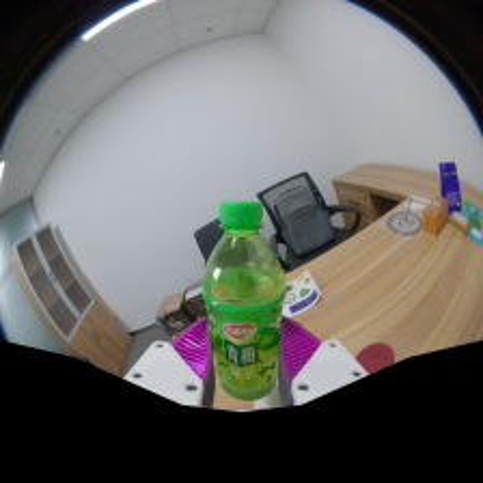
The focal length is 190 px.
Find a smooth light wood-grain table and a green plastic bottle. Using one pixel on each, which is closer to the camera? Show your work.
Smooth light wood-grain table: pixel (389, 270), depth ≈ 38.5 cm
Green plastic bottle: pixel (244, 307), depth ≈ 9.0 cm
Comparison: 9.0 < 38.5
Closer: green plastic bottle
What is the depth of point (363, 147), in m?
1.20
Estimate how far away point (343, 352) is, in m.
0.07
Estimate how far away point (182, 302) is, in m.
0.47
